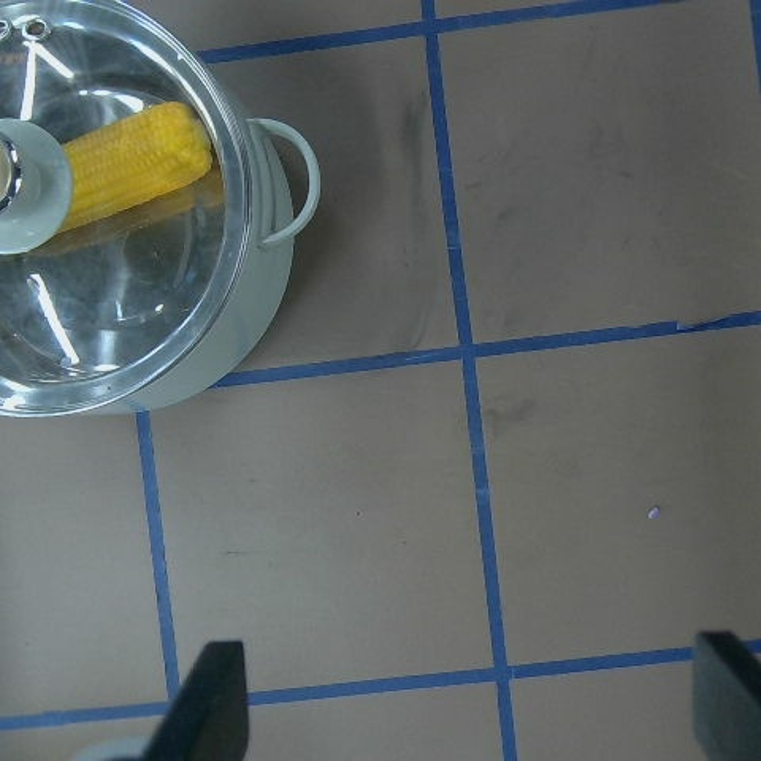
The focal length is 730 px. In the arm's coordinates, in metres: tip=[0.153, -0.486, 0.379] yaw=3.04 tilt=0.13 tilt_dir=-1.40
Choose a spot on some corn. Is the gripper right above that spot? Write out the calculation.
Corn: at (137, 159)
Where the gripper would land: (447, 477)
Offset right in the picture ≈ -0.185 m
Offset up in the picture ≈ 0.203 m
Picture right, in the arm's axes = (cos(yaw), sin(yaw)) = (cos(3.04), sin(3.04)) = (-0.995, 0.101)
Picture up, in the arm's axes = (-sin(yaw), cos(yaw)) = (-0.101, -0.995)
Move = offset right * picture right + offset up * picture up = -0.185 * (-0.995, 0.101) + 0.203 * (-0.101, -0.995) = (0.164, -0.221) m
Goal = tip + move = (0.153, -0.486) + (0.164, -0.221) = (0.317, -0.707) m
Distance to move = sqrt(0.164^2 + (-0.221)^2) = 0.275 m
Lined up (within 0.02 m)? 0.275 >= 0.02, so no
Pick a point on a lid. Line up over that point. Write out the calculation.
Lid: at (48, 305)
Where the gripper would land: (447, 477)
Offset right in the picture ≈ -0.263 m
Offset up in the picture ≈ 0.122 m
Picture right, in the arm's axes = (cos(yaw), sin(yaw)) = (cos(3.04), sin(3.04)) = (-0.995, 0.101)
Picture up, in the arm's axes = (-sin(yaw), cos(yaw)) = (-0.101, -0.995)
Move = offset right * picture right + offset up * picture up = -0.263 * (-0.995, 0.101) + 0.122 * (-0.101, -0.995) = (0.249, -0.148) m
Goal = tip + move = (0.153, -0.486) + (0.249, -0.148) = (0.402, -0.634) m
Distance to move = sqrt(0.249^2 + (-0.148)^2) = 0.290 m
Already lined up (within 0.02 m)? 0.290 >= 0.02, so no
